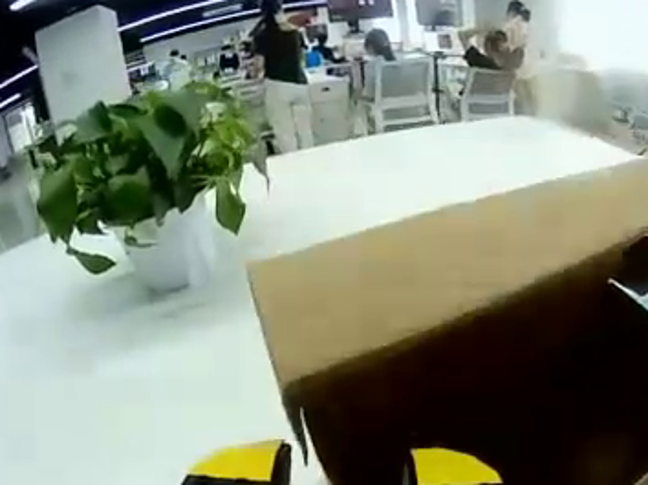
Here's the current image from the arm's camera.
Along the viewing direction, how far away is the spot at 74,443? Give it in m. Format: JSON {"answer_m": 0.32}
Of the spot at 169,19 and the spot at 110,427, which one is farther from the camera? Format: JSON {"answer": "spot at 169,19"}
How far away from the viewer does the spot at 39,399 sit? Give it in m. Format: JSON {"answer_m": 0.38}
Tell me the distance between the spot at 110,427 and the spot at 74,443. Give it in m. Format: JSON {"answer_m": 0.05}
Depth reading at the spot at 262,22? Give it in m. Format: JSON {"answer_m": 2.49}
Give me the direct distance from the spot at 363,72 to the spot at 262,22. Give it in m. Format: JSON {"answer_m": 0.85}
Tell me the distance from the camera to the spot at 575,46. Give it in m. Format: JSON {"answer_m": 3.75}
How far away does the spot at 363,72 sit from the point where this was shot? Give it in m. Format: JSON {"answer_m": 2.72}
